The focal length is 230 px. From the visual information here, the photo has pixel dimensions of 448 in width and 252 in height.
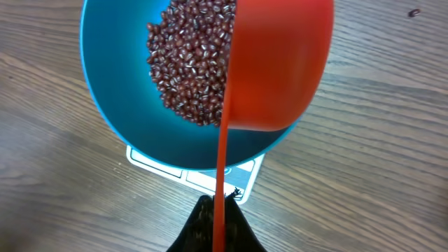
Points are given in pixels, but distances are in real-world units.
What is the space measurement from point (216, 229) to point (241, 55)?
0.211 ft

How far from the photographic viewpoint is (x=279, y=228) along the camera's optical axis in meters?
0.264

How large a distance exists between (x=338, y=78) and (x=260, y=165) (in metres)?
0.117

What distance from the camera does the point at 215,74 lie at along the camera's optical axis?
18.9 centimetres

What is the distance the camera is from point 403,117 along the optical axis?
0.218 meters

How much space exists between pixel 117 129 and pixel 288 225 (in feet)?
0.695

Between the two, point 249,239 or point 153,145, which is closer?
point 249,239

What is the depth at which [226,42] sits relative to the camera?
0.183 meters

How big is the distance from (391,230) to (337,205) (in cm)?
6.0

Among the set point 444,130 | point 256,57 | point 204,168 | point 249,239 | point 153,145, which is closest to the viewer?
point 249,239

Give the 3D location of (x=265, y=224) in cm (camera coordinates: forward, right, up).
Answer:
(26.7, 5.1, -11.8)

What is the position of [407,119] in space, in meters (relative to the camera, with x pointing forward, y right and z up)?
(0.217, 0.179, 0.005)

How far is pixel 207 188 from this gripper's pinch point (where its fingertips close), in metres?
0.167

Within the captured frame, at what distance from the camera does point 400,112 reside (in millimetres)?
217

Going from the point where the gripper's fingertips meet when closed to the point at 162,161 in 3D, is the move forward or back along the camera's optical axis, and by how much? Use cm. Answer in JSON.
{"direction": "forward", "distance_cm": 6.9}

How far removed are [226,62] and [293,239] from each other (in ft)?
0.703

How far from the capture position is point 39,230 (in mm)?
346

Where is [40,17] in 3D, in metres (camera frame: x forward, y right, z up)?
(0.282, -0.228, 0.134)

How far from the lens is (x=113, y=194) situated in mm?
305

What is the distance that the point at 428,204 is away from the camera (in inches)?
8.90

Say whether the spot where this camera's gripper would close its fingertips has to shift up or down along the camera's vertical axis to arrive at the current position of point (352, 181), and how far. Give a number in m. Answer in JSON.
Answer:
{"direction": "down", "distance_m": 0.024}

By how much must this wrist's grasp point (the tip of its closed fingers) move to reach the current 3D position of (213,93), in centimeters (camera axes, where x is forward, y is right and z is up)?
(10.0, -0.7, 6.2)

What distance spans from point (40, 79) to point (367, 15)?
38.9 cm

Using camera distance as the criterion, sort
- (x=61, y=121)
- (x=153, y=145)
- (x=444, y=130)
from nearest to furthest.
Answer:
1. (x=153, y=145)
2. (x=444, y=130)
3. (x=61, y=121)

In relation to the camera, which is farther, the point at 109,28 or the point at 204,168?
the point at 109,28

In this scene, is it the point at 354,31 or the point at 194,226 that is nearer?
the point at 194,226

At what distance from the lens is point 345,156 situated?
0.235 m
